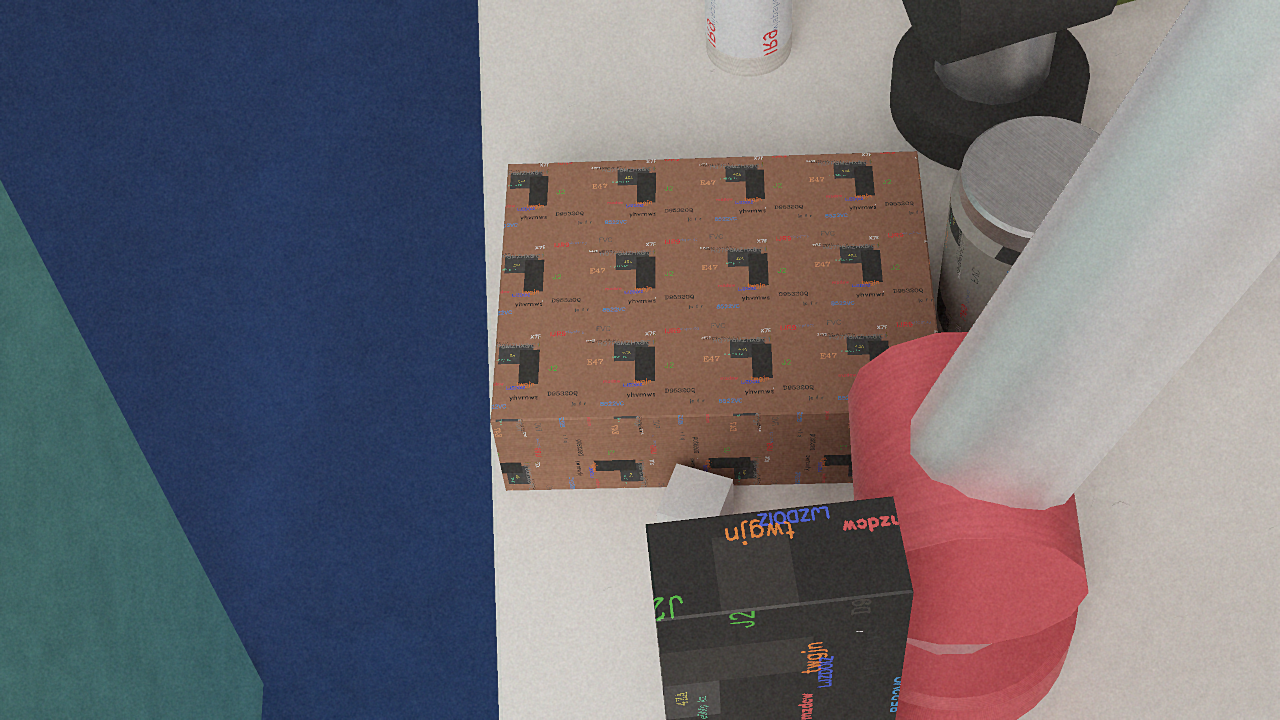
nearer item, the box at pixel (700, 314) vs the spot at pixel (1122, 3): the box at pixel (700, 314)
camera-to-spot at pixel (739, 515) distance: 0.62 m
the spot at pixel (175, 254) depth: 2.21 m
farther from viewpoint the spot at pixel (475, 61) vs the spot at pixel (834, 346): the spot at pixel (475, 61)
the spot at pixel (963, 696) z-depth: 0.75 m
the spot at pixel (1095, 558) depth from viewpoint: 0.83 m
